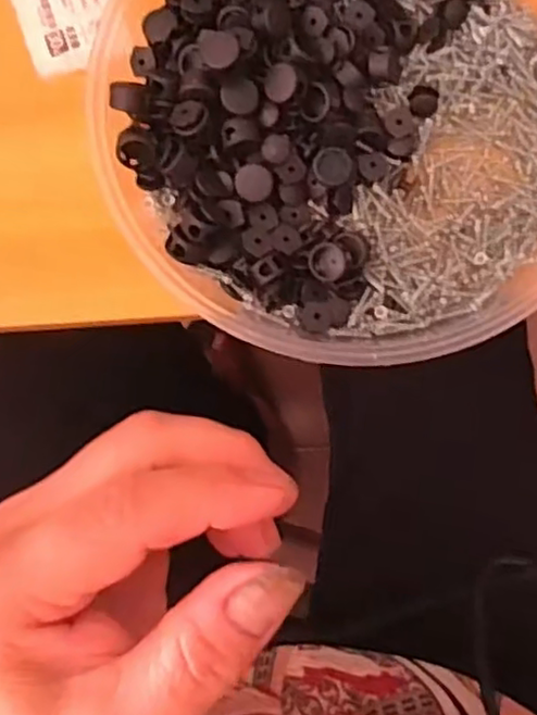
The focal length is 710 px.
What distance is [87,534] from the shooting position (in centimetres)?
17.1

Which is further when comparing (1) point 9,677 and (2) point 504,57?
(2) point 504,57

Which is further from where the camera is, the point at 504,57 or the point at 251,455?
the point at 504,57

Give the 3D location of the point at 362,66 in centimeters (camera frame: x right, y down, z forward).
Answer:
(4.2, -13.1, 31.1)

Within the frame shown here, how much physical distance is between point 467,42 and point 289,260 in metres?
0.132

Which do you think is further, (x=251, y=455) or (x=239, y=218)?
(x=239, y=218)

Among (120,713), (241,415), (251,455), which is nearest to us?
(120,713)

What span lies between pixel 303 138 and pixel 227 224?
0.053 metres

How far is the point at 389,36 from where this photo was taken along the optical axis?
12.50 inches

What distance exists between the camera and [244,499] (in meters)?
0.185

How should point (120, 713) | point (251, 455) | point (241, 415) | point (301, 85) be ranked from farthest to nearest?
point (241, 415) > point (301, 85) > point (251, 455) > point (120, 713)

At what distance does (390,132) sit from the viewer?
313 mm

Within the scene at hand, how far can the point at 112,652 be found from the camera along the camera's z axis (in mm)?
182

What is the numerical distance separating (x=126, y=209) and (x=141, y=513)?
0.164 meters

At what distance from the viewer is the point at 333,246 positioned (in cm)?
30.5

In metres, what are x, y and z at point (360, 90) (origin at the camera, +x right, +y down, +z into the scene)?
(0.042, -0.122, 0.314)

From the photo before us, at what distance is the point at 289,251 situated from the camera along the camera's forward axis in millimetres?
312

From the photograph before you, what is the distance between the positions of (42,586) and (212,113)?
8.14 inches

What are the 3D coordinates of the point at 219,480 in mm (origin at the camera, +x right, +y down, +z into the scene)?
(-12, 31, 184)

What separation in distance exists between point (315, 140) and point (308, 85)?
0.084ft

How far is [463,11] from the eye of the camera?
0.315 m

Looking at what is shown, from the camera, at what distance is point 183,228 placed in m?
0.300

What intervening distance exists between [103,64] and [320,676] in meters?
0.276
